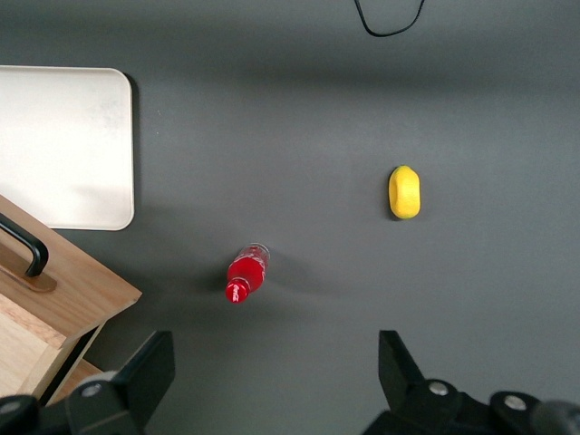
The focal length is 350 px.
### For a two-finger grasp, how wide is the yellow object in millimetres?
Close to 47 millimeters.

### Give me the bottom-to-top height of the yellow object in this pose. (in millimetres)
Its top is 51 millimeters up.

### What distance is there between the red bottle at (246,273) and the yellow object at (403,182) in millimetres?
I get 279 millimeters.

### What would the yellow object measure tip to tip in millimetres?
It's 84 millimeters long.

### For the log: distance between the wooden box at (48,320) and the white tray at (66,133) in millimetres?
Close to 398 millimeters.

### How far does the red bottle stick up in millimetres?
It's 188 millimeters tall.

